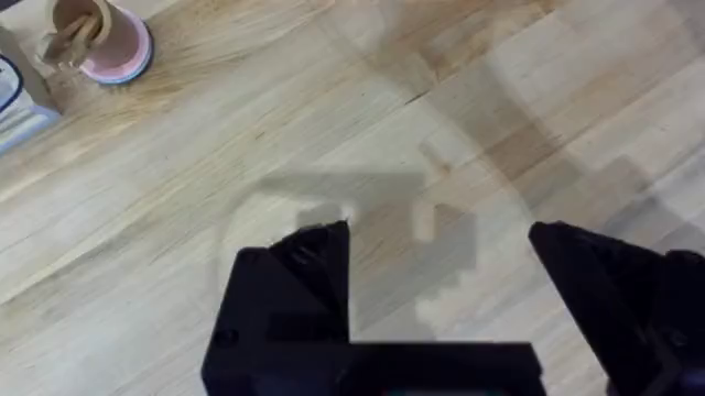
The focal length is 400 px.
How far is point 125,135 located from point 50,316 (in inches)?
7.98

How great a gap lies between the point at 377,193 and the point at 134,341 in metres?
0.30

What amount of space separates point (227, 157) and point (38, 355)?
28.0 centimetres

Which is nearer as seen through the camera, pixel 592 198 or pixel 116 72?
pixel 116 72

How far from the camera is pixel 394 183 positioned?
1.444 feet

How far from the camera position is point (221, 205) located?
0.43 meters

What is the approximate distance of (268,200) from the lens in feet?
1.42

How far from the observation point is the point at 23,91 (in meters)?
0.38

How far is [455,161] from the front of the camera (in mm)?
445

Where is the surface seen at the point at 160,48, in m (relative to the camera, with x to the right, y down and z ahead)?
(-0.206, -0.167, 0.438)

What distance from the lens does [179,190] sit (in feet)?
1.41

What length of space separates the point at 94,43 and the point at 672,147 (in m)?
0.61

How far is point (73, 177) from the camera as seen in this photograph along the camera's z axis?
0.42 m

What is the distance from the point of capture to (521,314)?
438 millimetres

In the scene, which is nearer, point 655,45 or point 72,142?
point 72,142

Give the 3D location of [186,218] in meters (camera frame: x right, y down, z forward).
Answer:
(-0.173, 0.017, 0.428)
